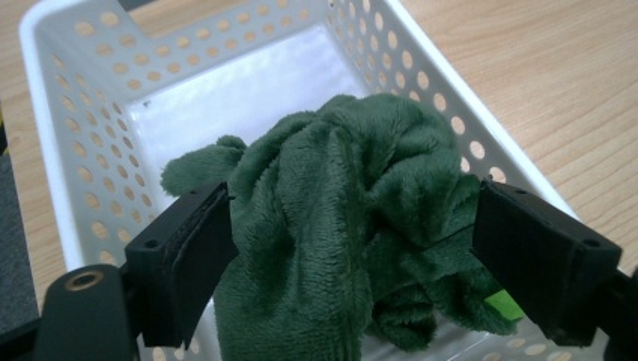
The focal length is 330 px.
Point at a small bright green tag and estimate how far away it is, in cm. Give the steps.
Pixel: (503, 306)
Edge pixels: (493, 293), (520, 319)
Size in pixels = √((520 - 493)² + (319 - 293)²) = 37 px
Real size ≈ 1.5 cm
Distance from the camera = focal length · real size / size in pixels = 330 · 1.5 / 37 = 13.4 cm
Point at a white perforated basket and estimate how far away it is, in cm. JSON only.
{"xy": [74, 119], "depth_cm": 15.7}
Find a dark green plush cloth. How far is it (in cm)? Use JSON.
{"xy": [339, 173], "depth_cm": 10.7}
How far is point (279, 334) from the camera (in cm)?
9.6
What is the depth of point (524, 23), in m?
0.243
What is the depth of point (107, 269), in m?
0.063
